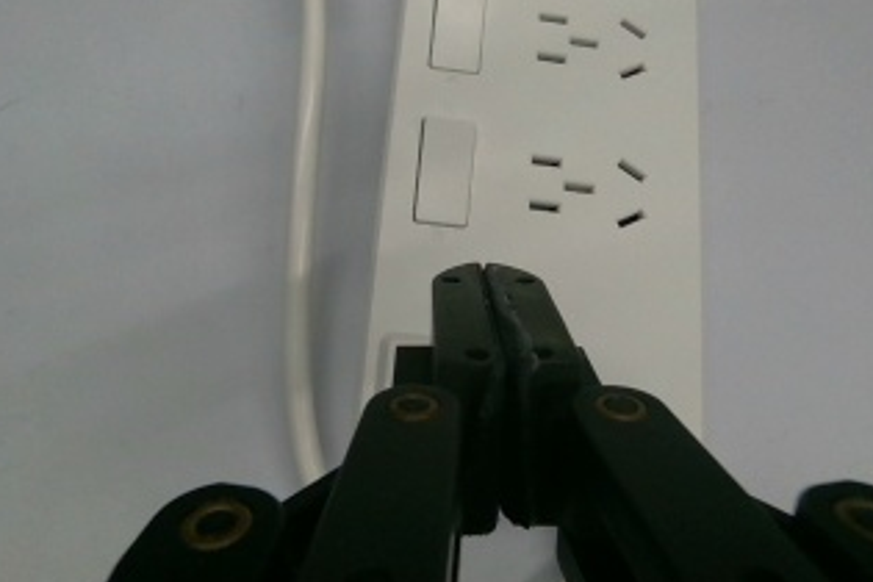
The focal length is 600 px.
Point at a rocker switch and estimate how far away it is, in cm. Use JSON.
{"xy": [444, 173], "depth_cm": 15.4}
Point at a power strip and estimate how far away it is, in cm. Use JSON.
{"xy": [658, 256], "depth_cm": 15.5}
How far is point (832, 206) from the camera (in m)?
0.191
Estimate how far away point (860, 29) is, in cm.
20.7
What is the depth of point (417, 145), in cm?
15.5
